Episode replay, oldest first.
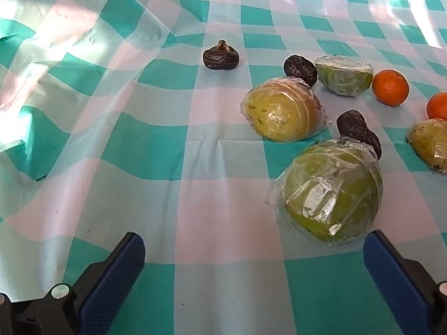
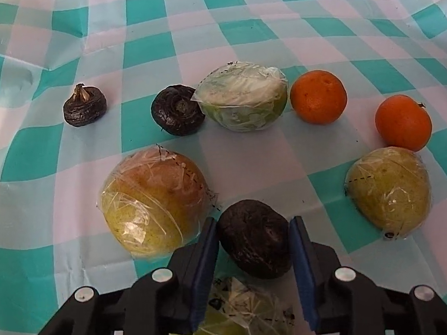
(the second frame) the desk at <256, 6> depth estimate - 33.1 cm
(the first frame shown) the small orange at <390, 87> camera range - 23.7 cm
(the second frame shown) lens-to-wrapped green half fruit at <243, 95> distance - 15.6 cm
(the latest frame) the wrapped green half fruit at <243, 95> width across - 5.9 cm
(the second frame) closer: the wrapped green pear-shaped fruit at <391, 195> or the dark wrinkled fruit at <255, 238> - the dark wrinkled fruit
